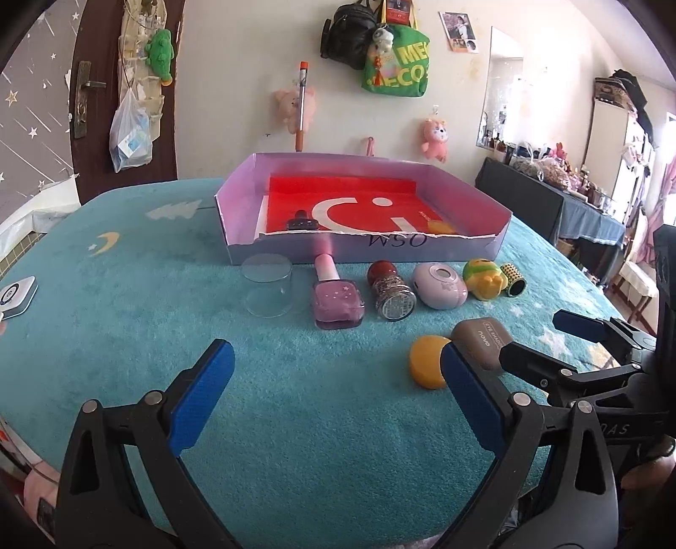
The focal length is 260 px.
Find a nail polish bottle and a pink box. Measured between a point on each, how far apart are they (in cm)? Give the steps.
Nail polish bottle: pixel (336, 300), depth ≈ 17.9 cm
Pink box: pixel (482, 220), depth ≈ 30.7 cm
Difference in the image plane ≈ 21.4 cm
Depth difference = 30.7 - 17.9 = 12.8 cm
Distance = √(difference in the image plane² + depth difference²) = √(21.4² + 12.8²) = 24.9 cm
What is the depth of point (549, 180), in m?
1.077
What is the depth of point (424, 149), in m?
1.221
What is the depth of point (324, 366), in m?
0.154
